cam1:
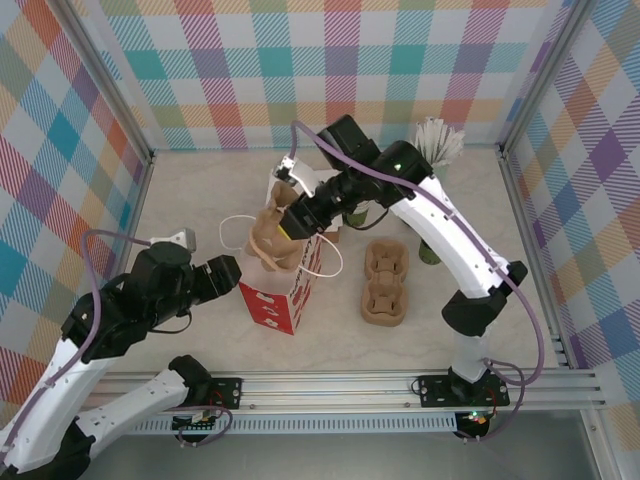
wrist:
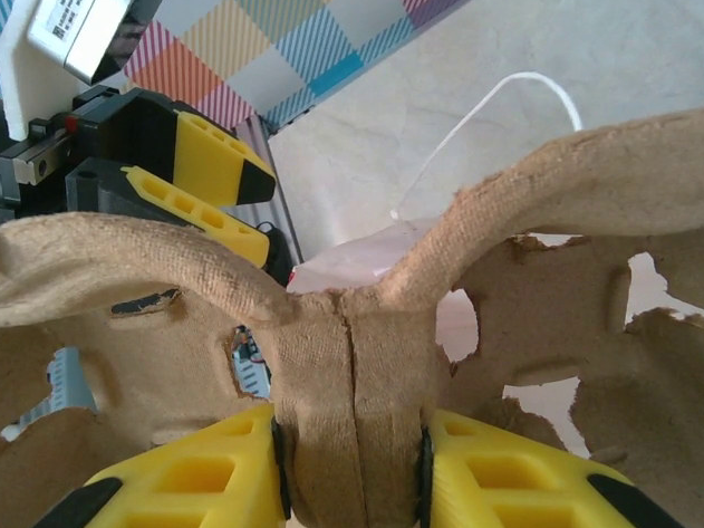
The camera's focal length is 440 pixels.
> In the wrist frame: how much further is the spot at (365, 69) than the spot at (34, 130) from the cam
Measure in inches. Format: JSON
{"result_in": 18}
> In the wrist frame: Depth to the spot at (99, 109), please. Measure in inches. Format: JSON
{"result_in": 7}
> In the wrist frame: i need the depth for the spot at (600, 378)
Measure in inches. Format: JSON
{"result_in": 4}
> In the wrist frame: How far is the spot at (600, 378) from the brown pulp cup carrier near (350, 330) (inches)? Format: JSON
{"result_in": 3}
